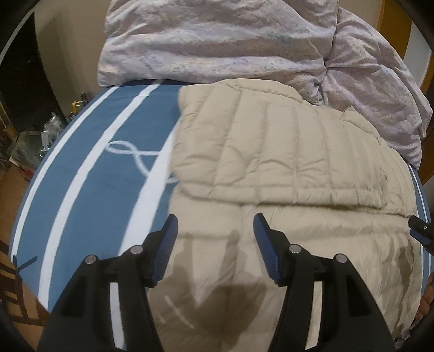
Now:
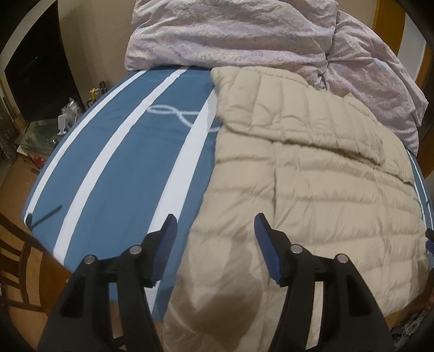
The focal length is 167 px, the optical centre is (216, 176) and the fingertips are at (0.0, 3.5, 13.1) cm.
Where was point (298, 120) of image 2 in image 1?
[282, 166]
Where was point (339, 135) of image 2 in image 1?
[335, 185]
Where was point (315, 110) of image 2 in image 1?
[308, 146]
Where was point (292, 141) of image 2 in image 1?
[269, 202]
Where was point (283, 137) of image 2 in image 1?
[258, 198]
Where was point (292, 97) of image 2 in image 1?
[278, 127]
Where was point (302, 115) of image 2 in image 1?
[288, 158]
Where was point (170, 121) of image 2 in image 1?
[126, 166]
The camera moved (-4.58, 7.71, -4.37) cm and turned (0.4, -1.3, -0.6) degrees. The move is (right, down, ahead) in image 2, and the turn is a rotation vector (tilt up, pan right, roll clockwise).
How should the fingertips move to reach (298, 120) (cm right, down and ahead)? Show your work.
Same point in image 1: (282, 166)
Lens distortion: too large to triangulate
Depth ≈ 22.4 cm
Right of the camera ≈ 12.7 cm
Down from the camera ≈ -8.6 cm
From the fingertips = (right, down, depth) − fingertips = (12.7, -8.6, 22.4) − (0.0, 3.5, 13.1) = (12.7, -12.1, 9.3) cm
Between the fingers? no
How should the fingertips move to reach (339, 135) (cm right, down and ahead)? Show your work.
Same point in image 1: (335, 185)
Lens distortion: too large to triangulate
Depth ≈ 20.8 cm
Right of the camera ≈ 19.7 cm
Down from the camera ≈ -6.6 cm
From the fingertips = (right, down, depth) − fingertips = (19.7, -6.6, 20.8) − (0.0, 3.5, 13.1) = (19.7, -10.1, 7.7) cm
Between the fingers? no
